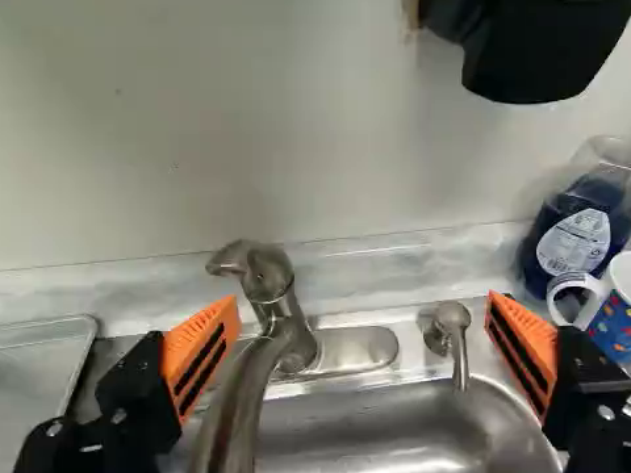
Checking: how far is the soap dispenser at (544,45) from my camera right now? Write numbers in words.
sixteen centimetres
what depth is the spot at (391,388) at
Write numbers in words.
thirty-eight centimetres
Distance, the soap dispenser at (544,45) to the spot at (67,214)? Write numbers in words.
forty-six centimetres
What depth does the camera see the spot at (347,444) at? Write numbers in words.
forty-seven centimetres
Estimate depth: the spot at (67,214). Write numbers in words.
thirty-eight centimetres
